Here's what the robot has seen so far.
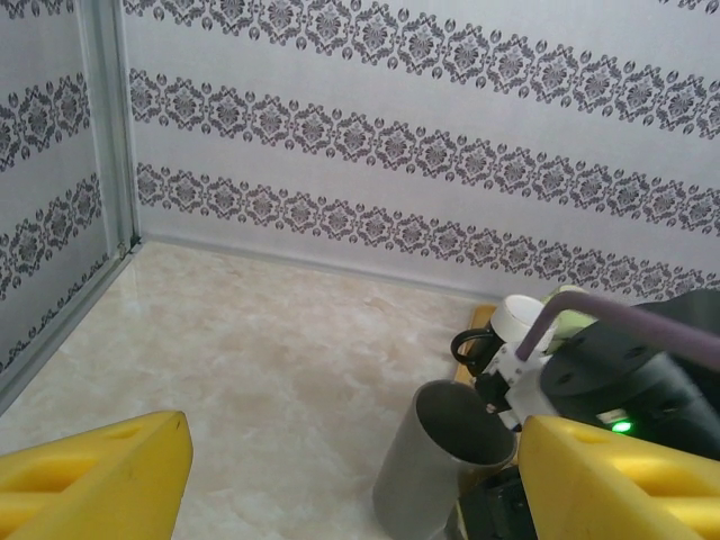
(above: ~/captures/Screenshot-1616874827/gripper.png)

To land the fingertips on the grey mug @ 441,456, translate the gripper 5.8 cm to the right, 16.8 cm down and 14.4 cm forward.
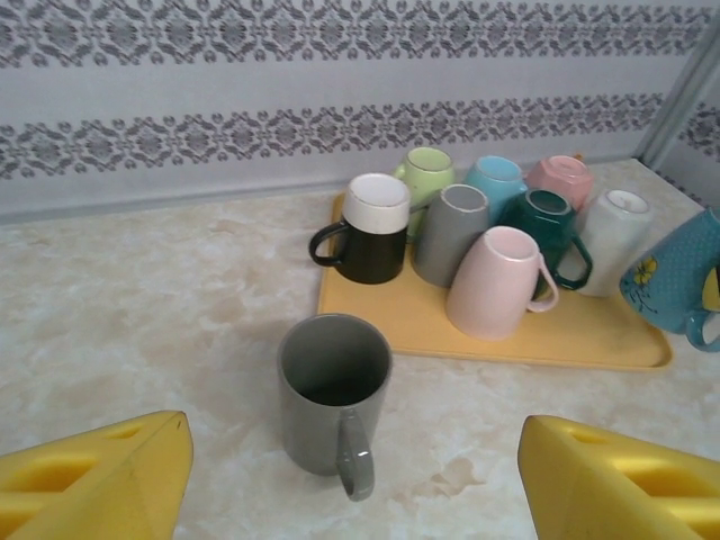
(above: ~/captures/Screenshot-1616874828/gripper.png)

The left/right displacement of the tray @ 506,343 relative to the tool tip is 16.1 cm to the right.
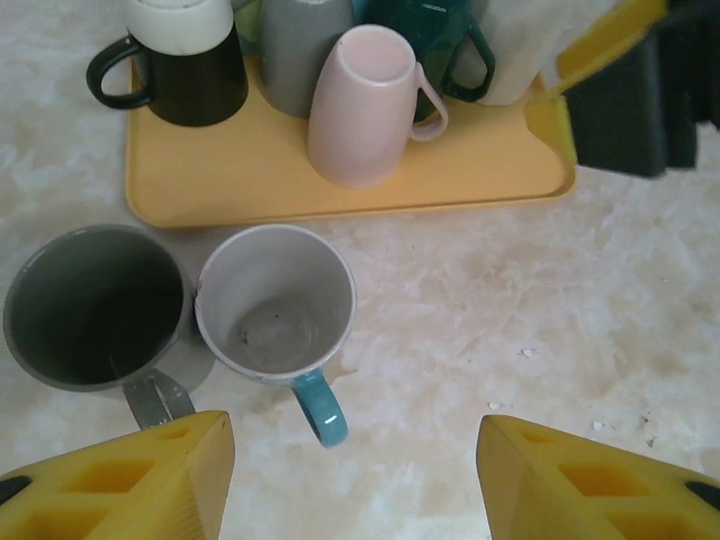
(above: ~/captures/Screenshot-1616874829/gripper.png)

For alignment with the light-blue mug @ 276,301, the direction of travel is left.
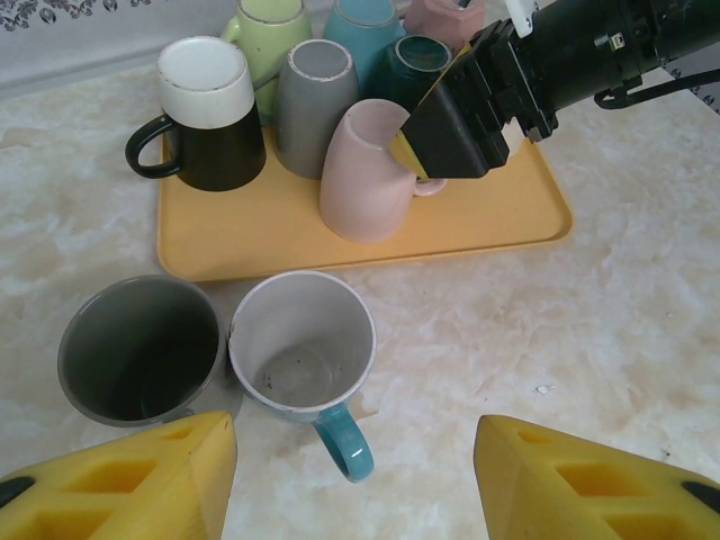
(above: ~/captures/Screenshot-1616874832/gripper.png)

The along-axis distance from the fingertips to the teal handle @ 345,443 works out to 10.3 cm.
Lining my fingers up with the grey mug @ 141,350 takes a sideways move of 13.8 cm to the left.
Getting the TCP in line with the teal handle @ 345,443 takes 0.6 cm to the left and 11.4 cm down.
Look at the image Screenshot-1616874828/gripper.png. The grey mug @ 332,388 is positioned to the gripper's left.
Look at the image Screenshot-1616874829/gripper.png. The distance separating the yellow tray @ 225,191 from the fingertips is 29.5 cm.
